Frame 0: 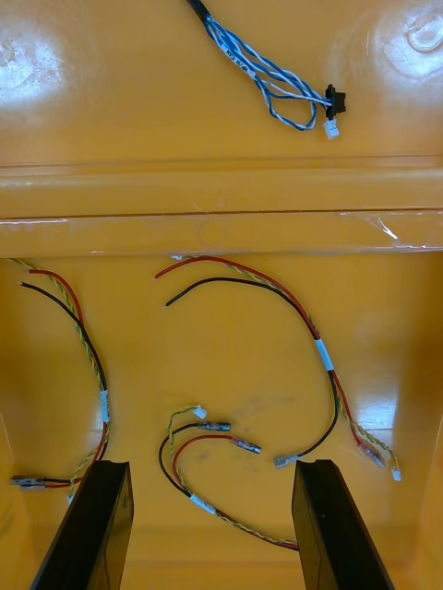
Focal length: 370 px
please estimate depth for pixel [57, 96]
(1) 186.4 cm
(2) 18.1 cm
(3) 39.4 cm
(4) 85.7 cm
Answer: (2)
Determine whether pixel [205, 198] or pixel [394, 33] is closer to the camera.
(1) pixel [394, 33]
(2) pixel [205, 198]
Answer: (2)
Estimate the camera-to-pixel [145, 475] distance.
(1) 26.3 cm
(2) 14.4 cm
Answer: (1)
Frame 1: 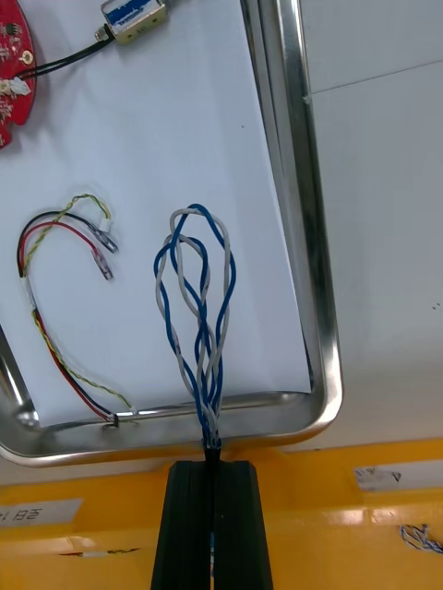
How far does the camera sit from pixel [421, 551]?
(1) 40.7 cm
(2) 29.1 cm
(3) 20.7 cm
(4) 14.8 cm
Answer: (2)
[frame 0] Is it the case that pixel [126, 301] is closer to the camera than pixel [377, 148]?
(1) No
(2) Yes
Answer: (1)
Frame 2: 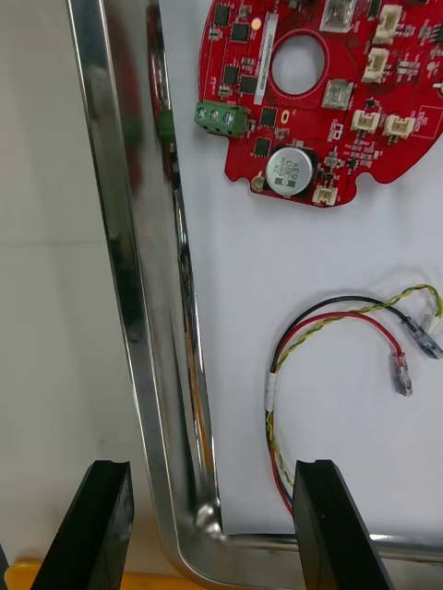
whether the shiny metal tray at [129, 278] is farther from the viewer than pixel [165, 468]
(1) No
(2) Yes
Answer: (1)
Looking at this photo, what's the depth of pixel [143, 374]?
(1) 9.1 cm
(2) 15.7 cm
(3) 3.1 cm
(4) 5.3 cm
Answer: (2)
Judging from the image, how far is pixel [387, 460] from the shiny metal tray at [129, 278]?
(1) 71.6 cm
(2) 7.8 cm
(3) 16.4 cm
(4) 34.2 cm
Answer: (3)
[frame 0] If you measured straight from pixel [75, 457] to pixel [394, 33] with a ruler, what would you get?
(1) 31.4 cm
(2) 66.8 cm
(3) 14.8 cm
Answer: (1)
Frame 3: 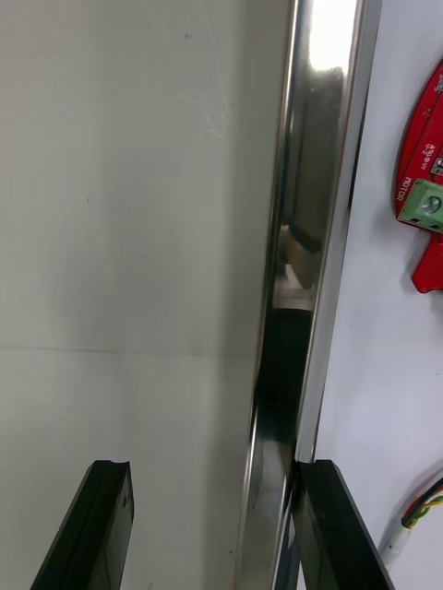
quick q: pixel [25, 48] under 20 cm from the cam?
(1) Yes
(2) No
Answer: (1)
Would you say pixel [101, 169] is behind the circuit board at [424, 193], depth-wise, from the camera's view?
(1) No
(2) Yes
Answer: (2)
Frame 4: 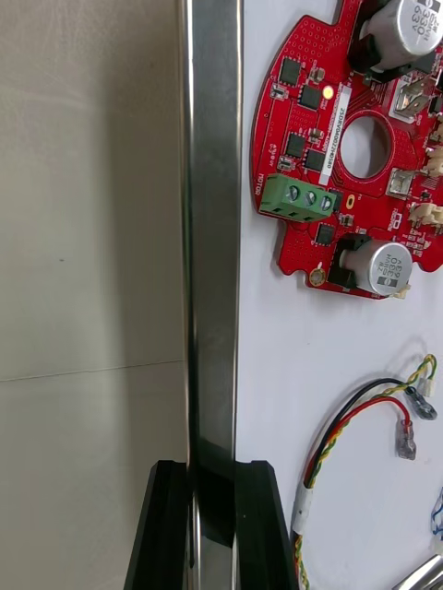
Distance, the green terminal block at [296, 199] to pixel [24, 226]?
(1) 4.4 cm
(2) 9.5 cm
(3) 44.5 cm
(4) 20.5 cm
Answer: (2)
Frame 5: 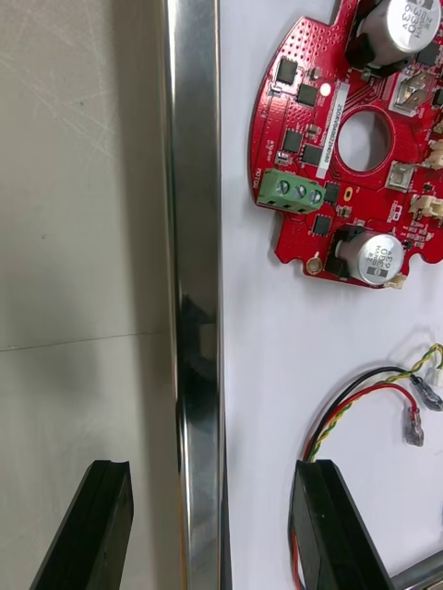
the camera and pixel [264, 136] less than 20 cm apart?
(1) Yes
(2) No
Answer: (1)
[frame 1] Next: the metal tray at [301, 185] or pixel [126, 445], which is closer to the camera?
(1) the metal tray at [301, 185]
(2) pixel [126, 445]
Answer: (1)
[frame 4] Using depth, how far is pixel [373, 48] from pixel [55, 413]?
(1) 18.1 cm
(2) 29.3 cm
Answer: (1)
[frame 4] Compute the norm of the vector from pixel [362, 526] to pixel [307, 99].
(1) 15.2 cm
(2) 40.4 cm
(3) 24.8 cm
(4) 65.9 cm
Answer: (3)
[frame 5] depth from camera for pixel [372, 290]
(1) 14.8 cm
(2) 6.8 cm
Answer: (1)
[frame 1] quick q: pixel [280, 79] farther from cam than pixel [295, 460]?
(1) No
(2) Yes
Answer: (1)
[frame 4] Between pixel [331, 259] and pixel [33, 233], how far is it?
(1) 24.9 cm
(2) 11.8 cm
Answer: (2)
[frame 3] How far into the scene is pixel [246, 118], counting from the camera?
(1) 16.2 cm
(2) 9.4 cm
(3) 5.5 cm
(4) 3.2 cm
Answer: (2)
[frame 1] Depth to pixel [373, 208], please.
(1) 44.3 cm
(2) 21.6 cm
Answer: (2)
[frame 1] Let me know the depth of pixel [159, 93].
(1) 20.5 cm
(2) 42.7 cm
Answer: (1)
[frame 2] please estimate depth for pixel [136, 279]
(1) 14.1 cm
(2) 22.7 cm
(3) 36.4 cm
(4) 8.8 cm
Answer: (1)
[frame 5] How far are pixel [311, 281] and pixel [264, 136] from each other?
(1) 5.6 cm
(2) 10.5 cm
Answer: (1)
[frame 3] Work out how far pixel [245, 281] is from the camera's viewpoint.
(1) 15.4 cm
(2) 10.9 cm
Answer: (2)
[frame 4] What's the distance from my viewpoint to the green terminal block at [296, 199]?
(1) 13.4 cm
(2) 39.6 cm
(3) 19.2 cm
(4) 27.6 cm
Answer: (1)
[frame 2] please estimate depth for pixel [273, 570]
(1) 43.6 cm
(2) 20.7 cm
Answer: (2)
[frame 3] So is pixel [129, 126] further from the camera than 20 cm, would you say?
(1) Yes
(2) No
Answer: (2)
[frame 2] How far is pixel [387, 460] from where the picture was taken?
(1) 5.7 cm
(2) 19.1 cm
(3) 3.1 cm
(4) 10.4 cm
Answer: (2)
